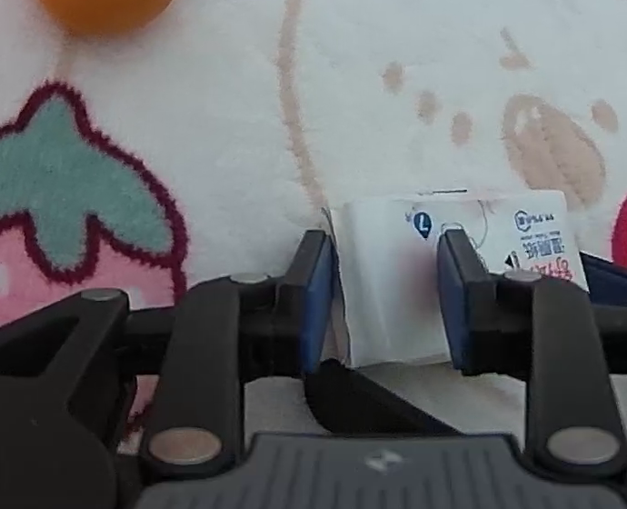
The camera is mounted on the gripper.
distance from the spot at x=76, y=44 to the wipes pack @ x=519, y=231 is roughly 0.12 metres
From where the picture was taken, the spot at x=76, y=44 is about 0.16 metres away.
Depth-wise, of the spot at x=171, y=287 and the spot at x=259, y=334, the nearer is the spot at x=259, y=334.
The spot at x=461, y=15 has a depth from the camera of 0.22 metres.
